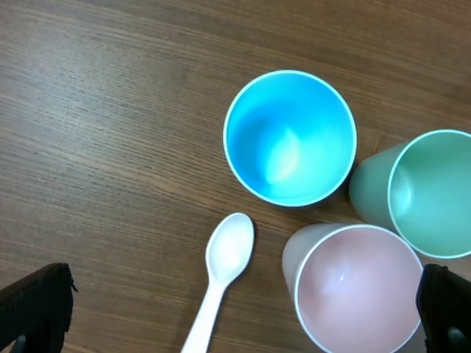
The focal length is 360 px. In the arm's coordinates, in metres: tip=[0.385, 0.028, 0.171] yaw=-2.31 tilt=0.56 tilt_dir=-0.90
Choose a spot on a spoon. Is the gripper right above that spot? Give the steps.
Spoon: at (230, 243)
Spot straight below the gripper: (221, 221)
Offset right in the image ≈ 0.008 m
Offset up in the image ≈ -0.016 m
Image right, in the arm's axes = (cos(yaw), sin(yaw)) = (cos(-2.31), sin(-2.31)) = (-0.674, -0.739)
Image up, in the arm's axes = (-sin(yaw), cos(yaw)) = (0.739, -0.674)
Move = offset right · image right + offset up · image up = 0.008 · (-0.674, -0.739) + (-0.016) · (0.739, -0.674) = (-0.017, 0.005) m
Target = tip + move = (0.385, 0.028) + (-0.017, 0.005) = (0.368, 0.033) m
Distance to move = √((-0.017)² + 0.005²) = 0.018 m
Lined up (within 0.02 m)? 0.018 < 0.02, so yes
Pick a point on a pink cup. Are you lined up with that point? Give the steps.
Pink cup: at (331, 273)
Spot straight below the gripper: (221, 221)
Offset right in the image ≈ 0.083 m
Offset up in the image ≈ -0.037 m
Image right, in the arm's axes = (cos(yaw), sin(yaw)) = (cos(-2.31), sin(-2.31)) = (-0.674, -0.739)
Image up, in the arm's axes = (-sin(yaw), cos(yaw)) = (0.739, -0.674)
Move = offset right · image right + offset up · image up = 0.083 · (-0.674, -0.739) + (-0.037) · (0.739, -0.674) = (-0.083, -0.036) m
Target = tip + move = (0.385, 0.028) + (-0.083, -0.036) = (0.302, -0.008) m
Distance to move = √((-0.083)² + (-0.036)²) = 0.090 m
Lined up (within 0.02 m)? 0.090 ≥ 0.02, so no
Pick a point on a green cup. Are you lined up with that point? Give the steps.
Green cup: at (430, 185)
Spot straight below the gripper: (221, 221)
Offset right in the image ≈ 0.159 m
Offset up in the image ≈ 0.029 m
Image right, in the arm's axes = (cos(yaw), sin(yaw)) = (cos(-2.31), sin(-2.31)) = (-0.674, -0.739)
Image up, in the arm's axes = (-sin(yaw), cos(yaw)) = (0.739, -0.674)
Move = offset right · image right + offset up · image up = 0.159 · (-0.674, -0.739) + 0.029 · (0.739, -0.674) = (-0.086, -0.137) m
Target = tip + move = (0.385, 0.028) + (-0.086, -0.137) = (0.299, -0.109) m
Distance to move = √((-0.086)² + (-0.137)²) = 0.162 m
Lined up (within 0.02 m)? 0.162 ≥ 0.02, so no
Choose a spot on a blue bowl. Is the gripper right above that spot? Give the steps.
Blue bowl: at (289, 124)
Spot straight below the gripper: (221, 221)
Offset right in the image ≈ 0.051 m
Offset up in the image ≈ 0.075 m
Image right, in the arm's axes = (cos(yaw), sin(yaw)) = (cos(-2.31), sin(-2.31)) = (-0.674, -0.739)
Image up, in the arm's axes = (-sin(yaw), cos(yaw)) = (0.739, -0.674)
Move = offset right · image right + offset up · image up = 0.051 · (-0.674, -0.739) + 0.075 · (0.739, -0.674) = (0.021, -0.088) m
Target = tip + move = (0.385, 0.028) + (0.021, -0.088) = (0.406, -0.060) m
Distance to move = √(0.021² + (-0.088)²) = 0.090 m
Lined up (within 0.02 m)? 0.090 ≥ 0.02, so no
